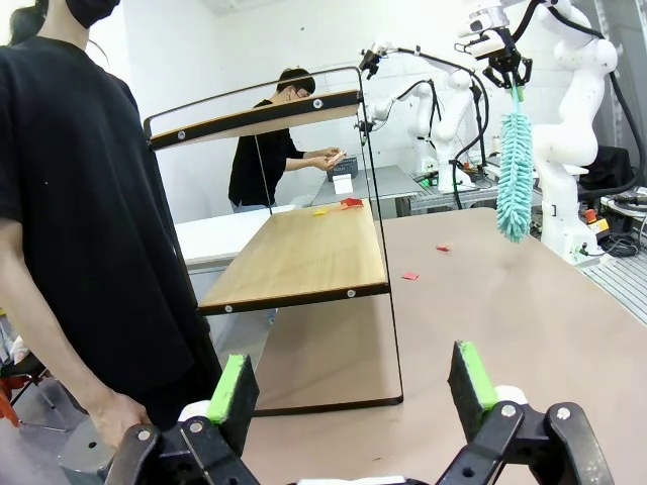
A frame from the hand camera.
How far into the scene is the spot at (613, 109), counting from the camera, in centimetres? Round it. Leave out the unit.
248
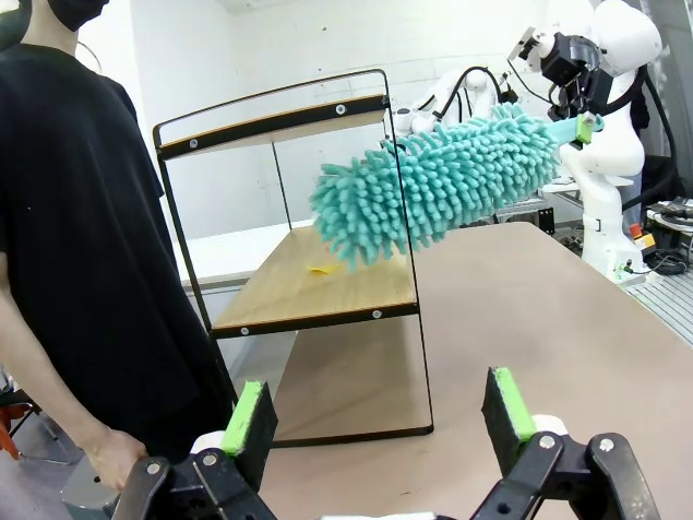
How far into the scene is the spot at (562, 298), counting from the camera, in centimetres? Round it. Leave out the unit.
61
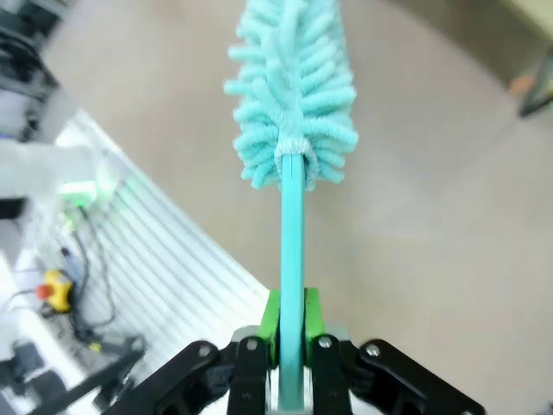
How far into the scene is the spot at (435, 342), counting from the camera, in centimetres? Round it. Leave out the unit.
34
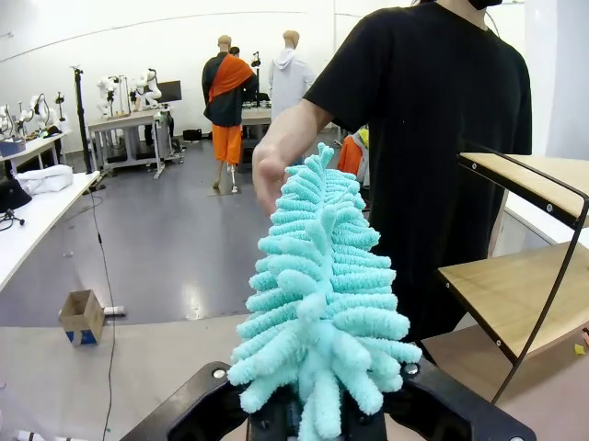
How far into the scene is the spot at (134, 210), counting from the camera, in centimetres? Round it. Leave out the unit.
313
